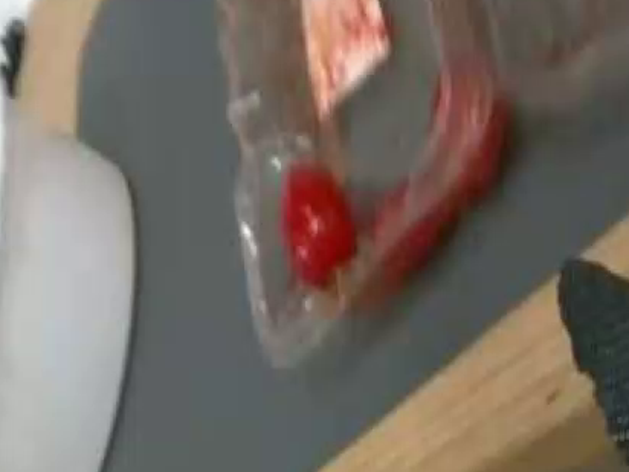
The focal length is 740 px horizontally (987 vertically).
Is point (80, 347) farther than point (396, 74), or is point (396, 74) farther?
point (80, 347)

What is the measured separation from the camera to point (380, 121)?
0.863ft

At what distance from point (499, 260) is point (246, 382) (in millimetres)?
128

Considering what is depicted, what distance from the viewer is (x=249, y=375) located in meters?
0.306

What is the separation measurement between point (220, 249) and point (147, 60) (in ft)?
0.581

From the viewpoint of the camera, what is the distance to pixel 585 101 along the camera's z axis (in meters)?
0.200

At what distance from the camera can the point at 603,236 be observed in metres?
0.189

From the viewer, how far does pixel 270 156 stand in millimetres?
281

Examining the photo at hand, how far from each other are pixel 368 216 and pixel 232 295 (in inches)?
3.87

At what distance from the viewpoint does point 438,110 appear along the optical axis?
227 mm

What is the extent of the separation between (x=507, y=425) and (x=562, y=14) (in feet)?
0.269

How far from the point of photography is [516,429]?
7.77 inches

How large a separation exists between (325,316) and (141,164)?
0.806ft

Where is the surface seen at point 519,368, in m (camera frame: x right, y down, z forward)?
(0.051, 0.026, 0.200)

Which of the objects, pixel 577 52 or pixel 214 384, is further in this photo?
pixel 214 384

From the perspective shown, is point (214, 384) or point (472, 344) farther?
point (214, 384)

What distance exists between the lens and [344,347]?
0.848 ft

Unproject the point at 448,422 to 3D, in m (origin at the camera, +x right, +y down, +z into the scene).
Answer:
(0.036, 0.039, 0.216)

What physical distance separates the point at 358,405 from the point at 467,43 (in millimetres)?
91

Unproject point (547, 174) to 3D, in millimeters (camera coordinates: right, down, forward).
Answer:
(59, -12, 206)

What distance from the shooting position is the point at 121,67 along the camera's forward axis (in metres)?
0.532
